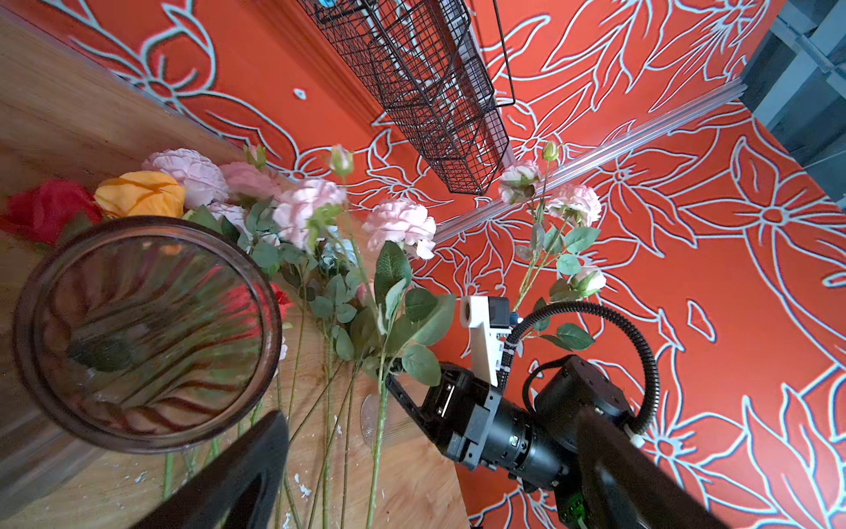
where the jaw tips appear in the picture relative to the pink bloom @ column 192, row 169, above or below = below
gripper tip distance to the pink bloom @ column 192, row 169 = 37.0 cm
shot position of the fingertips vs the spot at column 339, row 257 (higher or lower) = lower
